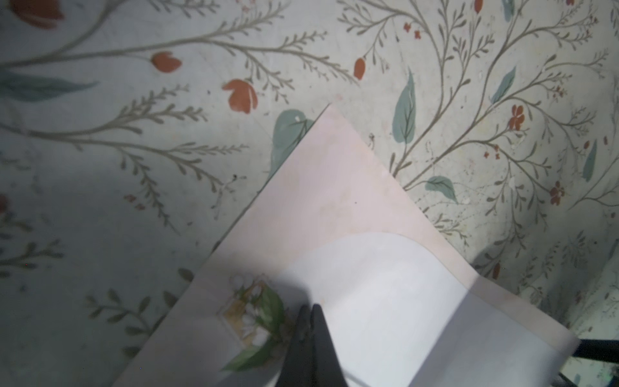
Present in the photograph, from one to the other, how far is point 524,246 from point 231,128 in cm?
20.6

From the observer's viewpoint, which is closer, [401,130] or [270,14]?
[270,14]

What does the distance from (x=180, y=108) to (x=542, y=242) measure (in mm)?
244

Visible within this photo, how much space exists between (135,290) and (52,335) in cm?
2.4

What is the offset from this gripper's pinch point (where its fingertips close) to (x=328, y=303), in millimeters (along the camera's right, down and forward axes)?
(9, -3, 7)

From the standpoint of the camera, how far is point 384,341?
116 mm

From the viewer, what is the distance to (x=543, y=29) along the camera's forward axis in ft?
0.454

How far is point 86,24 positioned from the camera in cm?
6.3

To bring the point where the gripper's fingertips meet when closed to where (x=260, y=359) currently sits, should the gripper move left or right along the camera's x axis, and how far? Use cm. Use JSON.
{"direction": "left", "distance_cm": 2.0}

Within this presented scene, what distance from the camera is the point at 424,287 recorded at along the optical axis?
0.123 metres

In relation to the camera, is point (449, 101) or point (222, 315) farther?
point (449, 101)

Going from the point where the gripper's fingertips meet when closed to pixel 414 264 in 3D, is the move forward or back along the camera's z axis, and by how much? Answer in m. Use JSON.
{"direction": "forward", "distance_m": 0.024}

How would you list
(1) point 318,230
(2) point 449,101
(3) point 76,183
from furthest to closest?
(2) point 449,101 > (1) point 318,230 > (3) point 76,183

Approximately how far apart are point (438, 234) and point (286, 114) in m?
0.103

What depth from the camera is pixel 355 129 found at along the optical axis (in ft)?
0.320

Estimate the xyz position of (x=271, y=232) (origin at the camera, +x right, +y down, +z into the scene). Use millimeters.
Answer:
(-16, 15, 88)

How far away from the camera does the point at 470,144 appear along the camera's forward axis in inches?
4.92

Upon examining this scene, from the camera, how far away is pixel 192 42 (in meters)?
0.073

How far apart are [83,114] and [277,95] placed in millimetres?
60

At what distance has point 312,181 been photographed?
3.65 inches

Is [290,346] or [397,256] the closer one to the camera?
[290,346]

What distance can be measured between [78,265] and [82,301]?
0.011 meters

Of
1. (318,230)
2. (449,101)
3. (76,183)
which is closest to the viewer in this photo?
(76,183)

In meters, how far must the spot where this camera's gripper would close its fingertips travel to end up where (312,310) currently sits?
0.009

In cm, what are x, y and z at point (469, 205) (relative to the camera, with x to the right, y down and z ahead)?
(9.5, 0.6, 13.0)

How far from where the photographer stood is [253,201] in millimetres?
85

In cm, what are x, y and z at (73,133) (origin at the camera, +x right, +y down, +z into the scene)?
(-7.0, -1.7, 6.4)
